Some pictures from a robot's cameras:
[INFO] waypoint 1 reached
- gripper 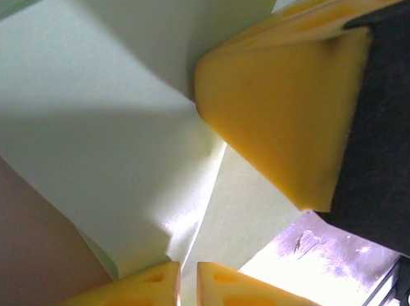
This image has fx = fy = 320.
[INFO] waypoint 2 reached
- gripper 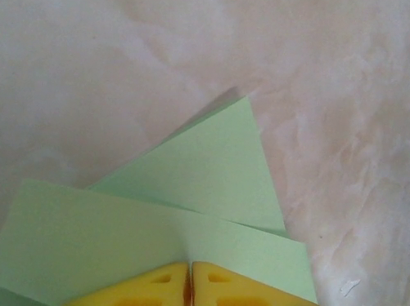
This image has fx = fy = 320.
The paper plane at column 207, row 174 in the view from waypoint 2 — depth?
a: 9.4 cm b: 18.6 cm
a
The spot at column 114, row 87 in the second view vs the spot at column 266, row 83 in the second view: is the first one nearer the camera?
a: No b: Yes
b
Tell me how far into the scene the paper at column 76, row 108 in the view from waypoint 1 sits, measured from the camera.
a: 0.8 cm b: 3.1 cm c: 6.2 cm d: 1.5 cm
c
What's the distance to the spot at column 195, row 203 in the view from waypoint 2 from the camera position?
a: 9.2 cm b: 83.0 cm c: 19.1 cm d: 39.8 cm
a
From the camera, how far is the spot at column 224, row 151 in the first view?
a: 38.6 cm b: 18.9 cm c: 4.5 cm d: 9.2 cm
d
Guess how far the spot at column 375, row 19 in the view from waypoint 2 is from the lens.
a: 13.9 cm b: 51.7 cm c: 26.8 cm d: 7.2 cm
a
